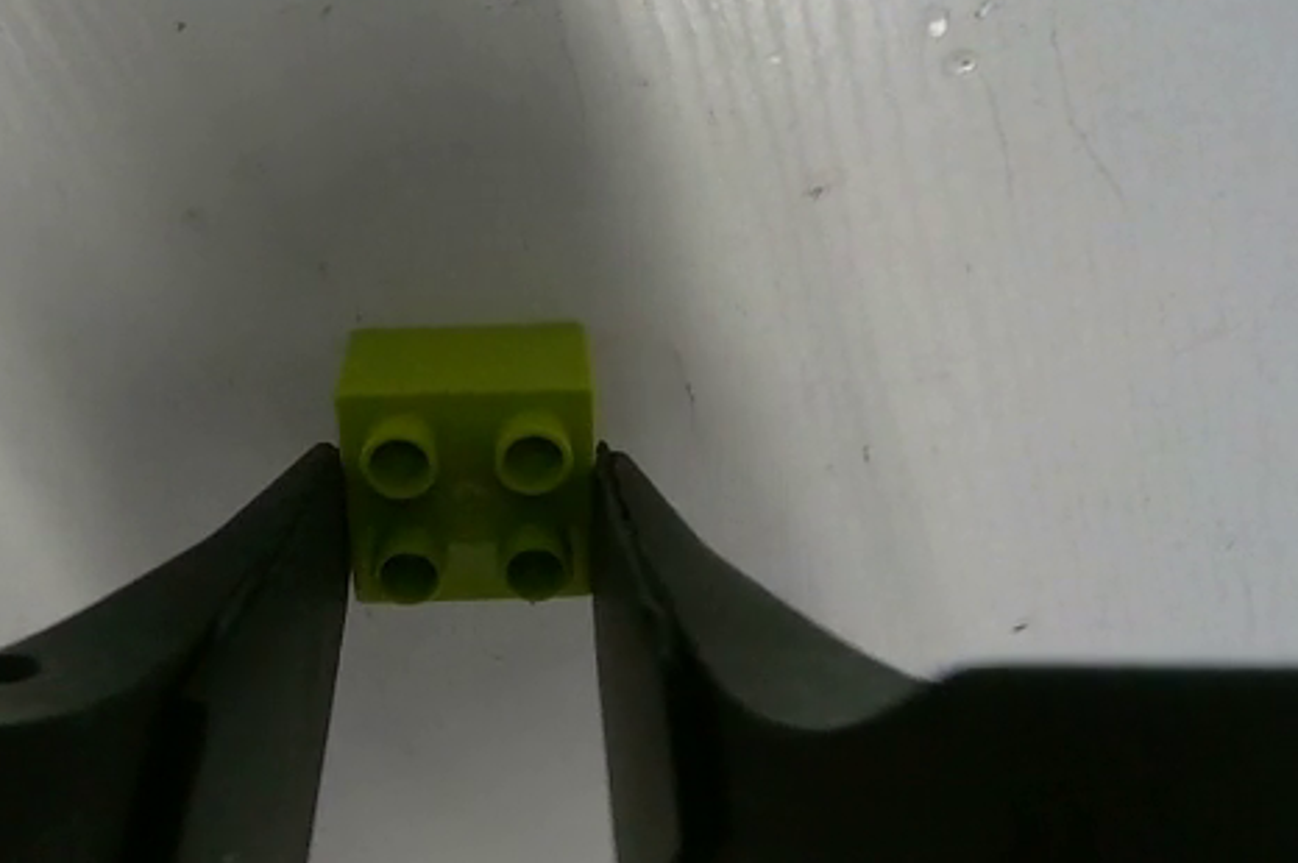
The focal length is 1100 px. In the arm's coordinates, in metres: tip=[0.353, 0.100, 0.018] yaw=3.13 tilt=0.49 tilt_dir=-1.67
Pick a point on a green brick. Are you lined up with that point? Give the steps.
Green brick: at (466, 424)
Where the gripper would land: (472, 471)
Error right in the picture: about 0.000 m
Error up in the picture: about 0.013 m
Picture right, in the arm's axes = (cos(yaw), sin(yaw)) = (cos(3.13), sin(3.13)) = (-1.000, 0.012)
Picture up, in the arm's axes = (-sin(yaw), cos(yaw)) = (-0.012, -1.000)
Move = error right * picture right + error up * picture up = 0.000 * (-1.000, 0.012) + 0.013 * (-0.012, -1.000) = (0.000, -0.013) m
Target = tip + move = (0.353, 0.100) + (0.000, -0.013) = (0.353, 0.087) m
Distance to move = sqrt(0.000^2 + (-0.013)^2) = 0.013 m
Lined up (within 0.02 m)? 0.013 < 0.02, so yes
